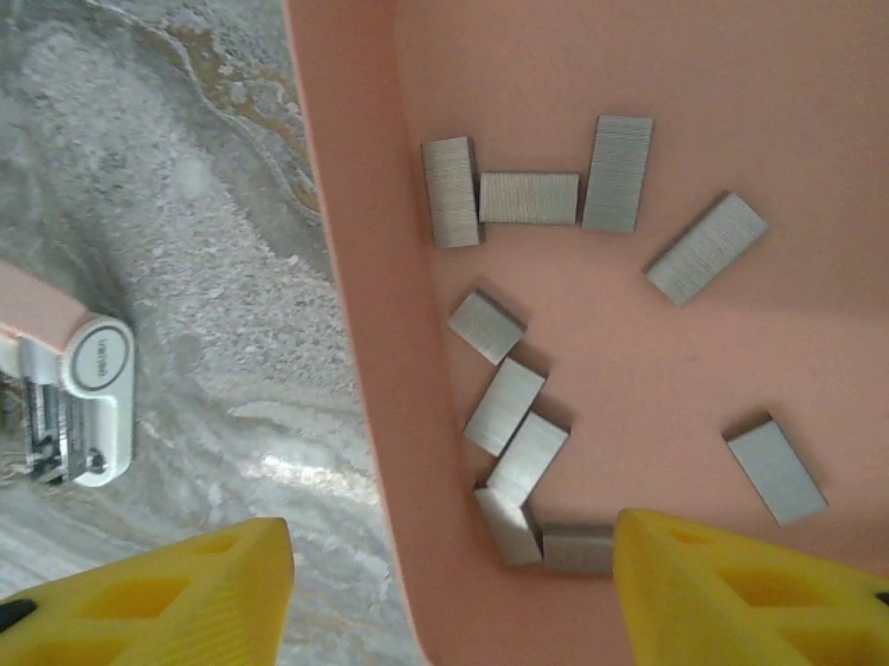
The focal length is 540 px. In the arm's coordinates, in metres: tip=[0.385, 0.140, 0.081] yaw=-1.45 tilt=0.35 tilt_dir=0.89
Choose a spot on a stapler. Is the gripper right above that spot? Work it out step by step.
Stapler: pixel (70, 357)
Going straight down, the gripper lands at: (502, 423)
Offset right in the picture ≈ -0.124 m
Offset up in the picture ≈ 0.018 m
Picture right, in the arm's axes = (cos(yaw), sin(yaw)) = (cos(-1.45), sin(-1.45)) = (0.121, -0.993)
Picture up, in the arm's axes = (-sin(yaw), cos(yaw)) = (0.993, 0.121)
Move = offset right * picture right + offset up * picture up = -0.124 * (0.121, -0.993) + 0.018 * (0.993, 0.121) = (0.003, 0.125) m
Target = tip + move = (0.385, 0.140) + (0.003, 0.125) = (0.388, 0.265) m
Length of the move = sqrt(0.003^2 + 0.125^2) = 0.125 m
Lined up (within 0.02 m)? 0.125 >= 0.02, so no
